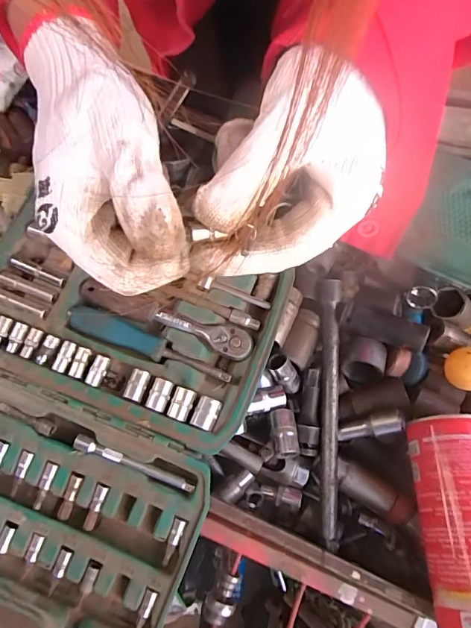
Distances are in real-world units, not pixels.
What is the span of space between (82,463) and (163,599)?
0.118 meters

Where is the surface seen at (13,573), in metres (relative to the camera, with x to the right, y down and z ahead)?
(-0.173, 0.203, 0.345)

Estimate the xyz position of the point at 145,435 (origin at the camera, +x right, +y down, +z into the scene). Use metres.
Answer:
(-0.069, 0.094, 0.341)

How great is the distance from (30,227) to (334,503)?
0.361 metres

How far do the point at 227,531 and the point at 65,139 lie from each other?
0.319 m

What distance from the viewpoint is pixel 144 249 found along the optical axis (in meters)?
0.180

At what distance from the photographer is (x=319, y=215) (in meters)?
0.210

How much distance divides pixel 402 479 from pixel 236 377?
0.185 meters

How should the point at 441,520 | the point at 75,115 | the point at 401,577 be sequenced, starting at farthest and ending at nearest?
1. the point at 401,577
2. the point at 441,520
3. the point at 75,115

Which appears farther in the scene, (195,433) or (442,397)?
(442,397)

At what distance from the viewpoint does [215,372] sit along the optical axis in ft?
1.204

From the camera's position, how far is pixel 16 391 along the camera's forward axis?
1.145 feet

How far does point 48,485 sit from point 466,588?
0.316m

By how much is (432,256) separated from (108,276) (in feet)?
1.006

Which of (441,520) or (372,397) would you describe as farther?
(372,397)

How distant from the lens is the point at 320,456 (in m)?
0.399

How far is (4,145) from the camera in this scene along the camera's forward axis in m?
0.479

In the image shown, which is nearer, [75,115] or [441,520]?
[75,115]

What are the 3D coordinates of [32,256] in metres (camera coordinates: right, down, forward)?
(-0.184, -0.052, 0.400)

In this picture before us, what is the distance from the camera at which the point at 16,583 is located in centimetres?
34.1

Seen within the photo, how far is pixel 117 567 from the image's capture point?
33.6cm

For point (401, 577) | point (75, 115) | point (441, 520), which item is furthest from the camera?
point (401, 577)

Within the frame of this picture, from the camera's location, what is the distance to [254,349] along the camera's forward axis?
372 mm
